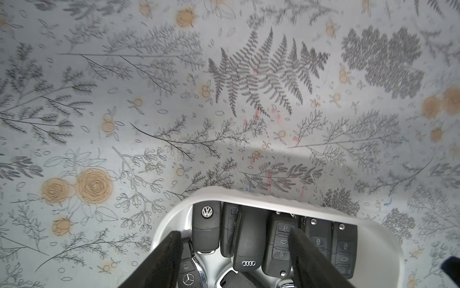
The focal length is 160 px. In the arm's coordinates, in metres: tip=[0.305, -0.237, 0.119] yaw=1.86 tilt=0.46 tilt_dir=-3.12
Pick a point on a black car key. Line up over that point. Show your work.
Black car key: pixel (206, 209)
Going straight down, the gripper lands at: (221, 186)
Error right in the picture: about -0.018 m
Error up in the picture: about -0.020 m
Picture right, in the arm's axes = (cos(yaw), sin(yaw)) = (cos(1.86), sin(1.86)) = (-0.285, 0.958)
Picture up, in the arm's axes = (-sin(yaw), cos(yaw)) = (-0.958, -0.285)
Move = error right * picture right + error up * picture up = -0.018 * (-0.285, 0.958) + (-0.020) * (-0.958, -0.285) = (0.024, -0.012) m
Target = tip + move = (0.305, -0.237) + (0.024, -0.012) = (0.329, -0.249) m
Length of the move = sqrt(0.024^2 + (-0.012)^2) = 0.027 m
Lined up before the move (within 0.02 m)? 0.027 >= 0.02, so no
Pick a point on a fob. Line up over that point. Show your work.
Fob: pixel (248, 248)
Going straight down, the gripper lands at: (221, 186)
Error right in the picture: about 0.027 m
Error up in the picture: about -0.058 m
Picture right, in the arm's axes = (cos(yaw), sin(yaw)) = (cos(1.86), sin(1.86)) = (-0.285, 0.958)
Picture up, in the arm's axes = (-sin(yaw), cos(yaw)) = (-0.958, -0.285)
Move = error right * picture right + error up * picture up = 0.027 * (-0.285, 0.958) + (-0.058) * (-0.958, -0.285) = (0.048, 0.042) m
Target = tip + move = (0.305, -0.237) + (0.048, 0.042) = (0.353, -0.195) m
Length of the move = sqrt(0.048^2 + 0.042^2) = 0.064 m
Lined up before the move (within 0.02 m)? 0.064 >= 0.02, so no
